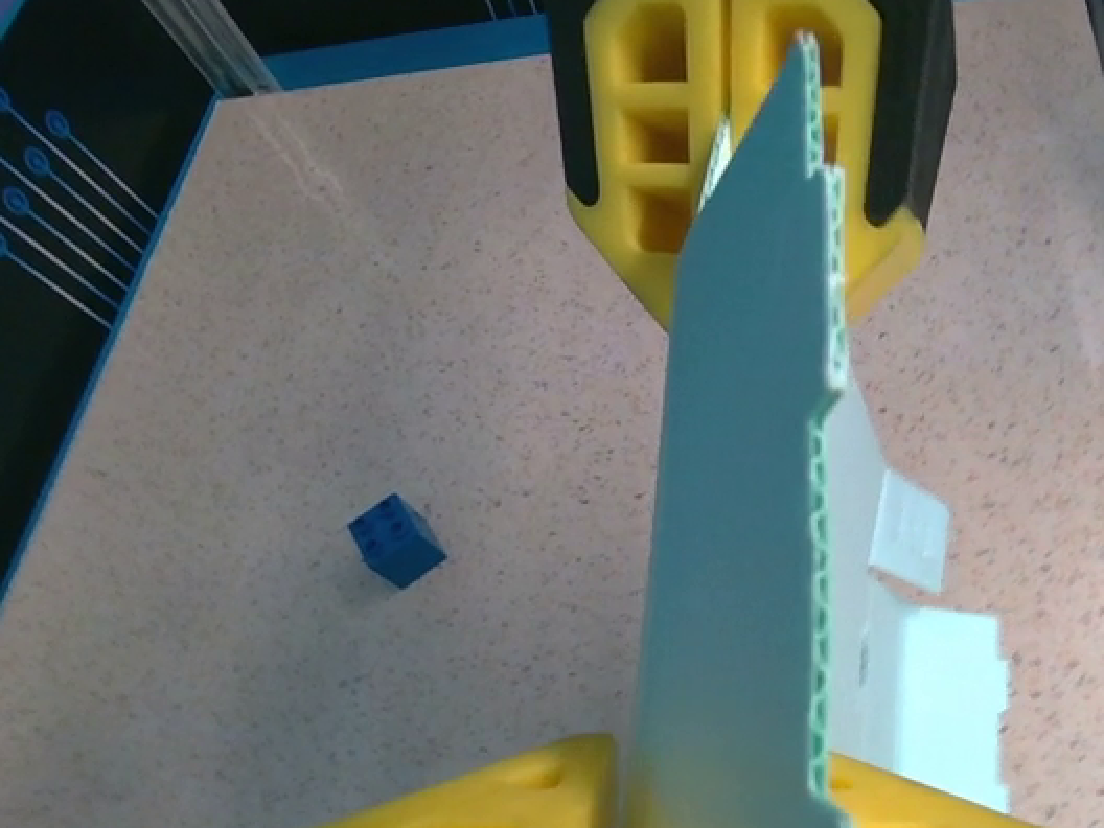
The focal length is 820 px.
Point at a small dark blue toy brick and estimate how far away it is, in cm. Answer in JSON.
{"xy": [398, 542], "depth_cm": 43.3}
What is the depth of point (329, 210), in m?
0.617
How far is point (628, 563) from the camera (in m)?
0.444
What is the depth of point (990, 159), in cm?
51.2
